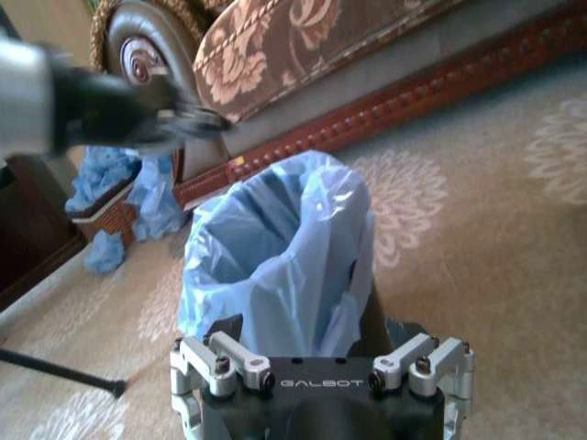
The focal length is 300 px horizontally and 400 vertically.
point (463, 88) vs the small black trash bin located at (364, 287) farther:
Point (463, 88).
distance camera to point (122, 175):
145.3 centimetres.
point (469, 86) depth value:
75.0 centimetres.
camera depth of point (276, 202):
45.9 centimetres.
point (364, 223) camera range:
32.0 centimetres.
sensor-to-point (436, 38) distance:
73.2 centimetres.
camera depth of point (304, 236):
27.7 centimetres.
